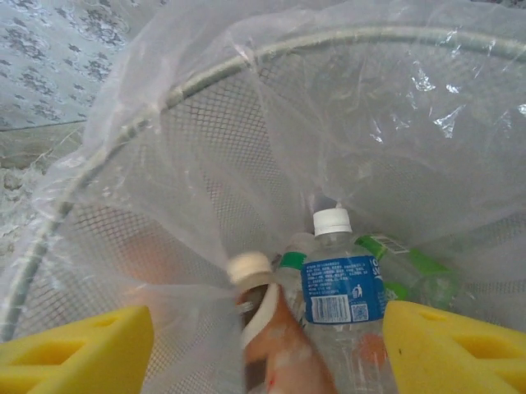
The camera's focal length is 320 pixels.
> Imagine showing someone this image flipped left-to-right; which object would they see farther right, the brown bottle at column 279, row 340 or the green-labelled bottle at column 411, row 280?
The brown bottle
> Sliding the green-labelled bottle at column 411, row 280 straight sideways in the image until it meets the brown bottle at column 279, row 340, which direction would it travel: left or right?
Left
